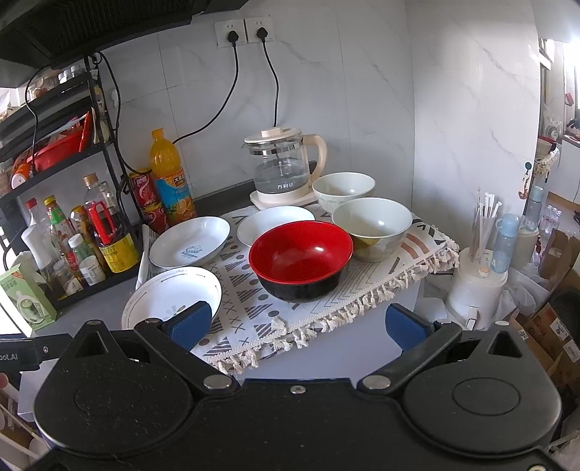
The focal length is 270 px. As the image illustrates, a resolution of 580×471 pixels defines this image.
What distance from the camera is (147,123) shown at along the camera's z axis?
0.593 m

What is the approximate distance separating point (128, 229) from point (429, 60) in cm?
119.0

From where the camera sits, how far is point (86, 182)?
44.4 centimetres

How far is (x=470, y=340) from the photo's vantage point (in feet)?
0.235

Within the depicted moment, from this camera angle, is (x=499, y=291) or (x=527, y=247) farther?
(x=527, y=247)

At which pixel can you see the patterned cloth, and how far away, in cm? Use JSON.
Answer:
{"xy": [254, 300], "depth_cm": 44.7}

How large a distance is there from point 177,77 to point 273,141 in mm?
333

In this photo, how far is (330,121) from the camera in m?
0.868

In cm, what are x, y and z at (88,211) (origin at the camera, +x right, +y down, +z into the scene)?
(-45.4, -6.0, 45.1)

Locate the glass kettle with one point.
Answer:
(281, 168)

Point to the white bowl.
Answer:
[343,190]

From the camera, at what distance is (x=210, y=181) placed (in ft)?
2.498

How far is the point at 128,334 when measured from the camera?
77mm

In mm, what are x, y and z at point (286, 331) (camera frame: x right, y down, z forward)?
(-19, 141, 395)

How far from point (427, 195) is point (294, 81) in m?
0.807

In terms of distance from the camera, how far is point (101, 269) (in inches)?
20.81

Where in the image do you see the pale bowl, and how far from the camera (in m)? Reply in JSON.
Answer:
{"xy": [371, 228], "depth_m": 0.546}

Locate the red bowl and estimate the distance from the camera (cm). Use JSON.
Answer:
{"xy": [300, 259], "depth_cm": 48.7}

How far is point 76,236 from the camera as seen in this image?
46.8 cm

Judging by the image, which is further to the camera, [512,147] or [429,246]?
[512,147]

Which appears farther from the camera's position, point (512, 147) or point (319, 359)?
point (512, 147)

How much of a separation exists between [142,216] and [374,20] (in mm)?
1050
